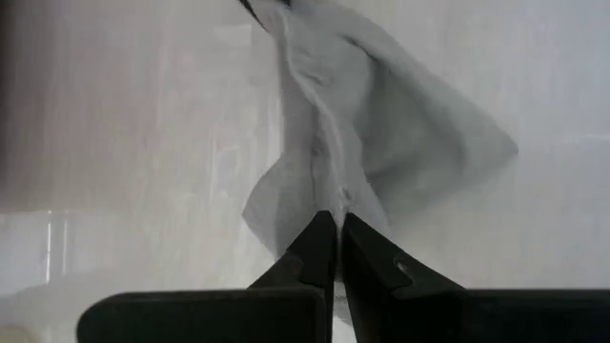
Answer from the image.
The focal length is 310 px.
greater camera distance (point x=556, y=216, point x=185, y=185): point x=185, y=185
camera-to-point x=81, y=50 distance: 31cm
nearer to lens (point x=94, y=74 / point x=537, y=131): point x=537, y=131
deeper of point x=21, y=220 and point x=576, y=269: point x=21, y=220
Distance (point x=94, y=74, point x=576, y=269): 46cm
